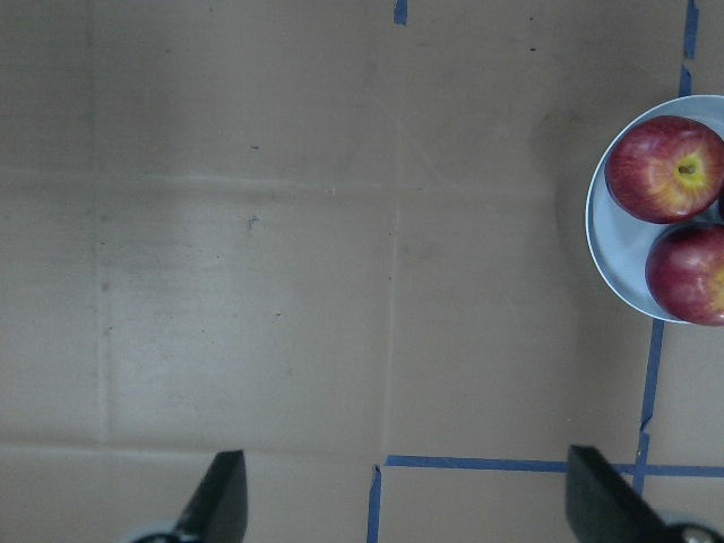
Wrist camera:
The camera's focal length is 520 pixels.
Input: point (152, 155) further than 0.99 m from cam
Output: No.
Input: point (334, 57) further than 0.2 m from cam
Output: Yes.
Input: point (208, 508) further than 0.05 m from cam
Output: Yes.
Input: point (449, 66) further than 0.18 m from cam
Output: Yes.
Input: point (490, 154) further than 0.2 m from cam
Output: Yes.
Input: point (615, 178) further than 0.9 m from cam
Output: No.
